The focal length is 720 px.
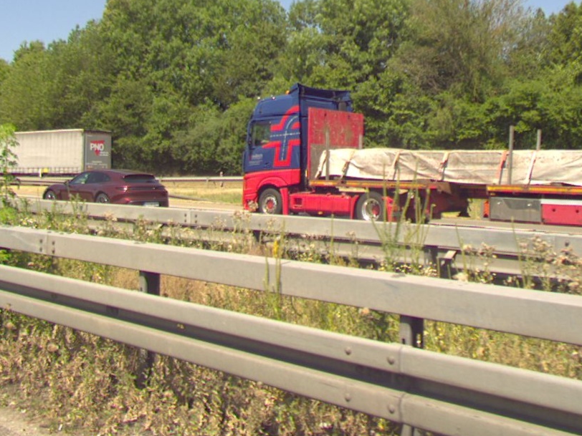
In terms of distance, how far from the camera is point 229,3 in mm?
65632

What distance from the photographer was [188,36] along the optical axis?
62.1 m

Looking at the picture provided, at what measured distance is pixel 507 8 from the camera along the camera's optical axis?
45.0m

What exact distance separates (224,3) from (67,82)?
15.6 metres

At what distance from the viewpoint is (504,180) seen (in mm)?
16672

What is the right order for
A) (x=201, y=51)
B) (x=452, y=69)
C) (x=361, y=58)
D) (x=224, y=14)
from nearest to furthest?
(x=452, y=69) → (x=361, y=58) → (x=201, y=51) → (x=224, y=14)

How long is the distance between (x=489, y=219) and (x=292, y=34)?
4508 cm

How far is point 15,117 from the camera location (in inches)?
2687

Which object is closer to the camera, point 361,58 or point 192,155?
point 361,58

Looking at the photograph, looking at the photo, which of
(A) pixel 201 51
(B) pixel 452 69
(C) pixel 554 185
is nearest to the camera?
(C) pixel 554 185

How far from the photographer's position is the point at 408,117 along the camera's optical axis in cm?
2044

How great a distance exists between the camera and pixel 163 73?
63.4 meters

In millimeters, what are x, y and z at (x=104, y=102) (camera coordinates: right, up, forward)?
(-15994, 9704, 60976)

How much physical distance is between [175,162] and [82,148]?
28.2 ft

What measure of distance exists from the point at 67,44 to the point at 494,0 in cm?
4071

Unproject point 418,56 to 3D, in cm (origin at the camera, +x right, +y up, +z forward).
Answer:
(882, 1083, 4852)

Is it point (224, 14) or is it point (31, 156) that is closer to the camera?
point (31, 156)

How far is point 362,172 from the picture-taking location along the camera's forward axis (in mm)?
20108

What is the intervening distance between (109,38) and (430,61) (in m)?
31.4

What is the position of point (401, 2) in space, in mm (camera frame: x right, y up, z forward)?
(7860, 14957, 49732)

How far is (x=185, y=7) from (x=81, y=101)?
12.9m

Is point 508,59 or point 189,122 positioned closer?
point 508,59

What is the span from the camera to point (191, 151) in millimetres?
57052
